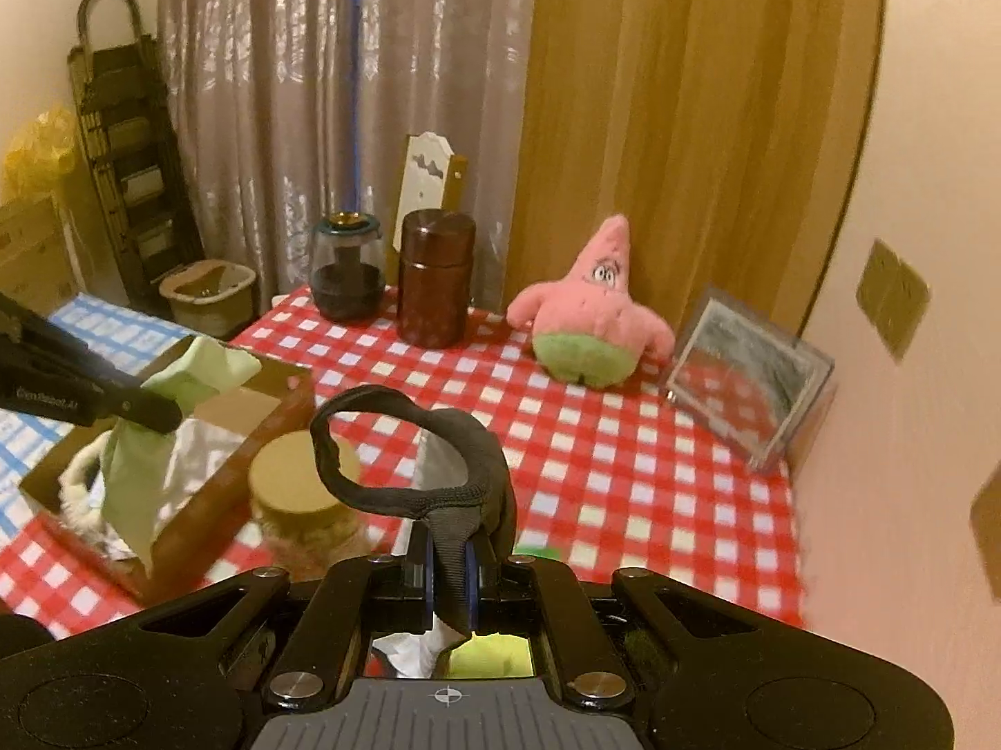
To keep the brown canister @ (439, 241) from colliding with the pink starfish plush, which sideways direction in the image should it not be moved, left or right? right
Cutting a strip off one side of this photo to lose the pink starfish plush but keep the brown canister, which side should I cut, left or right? right
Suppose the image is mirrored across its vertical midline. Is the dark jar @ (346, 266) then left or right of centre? right
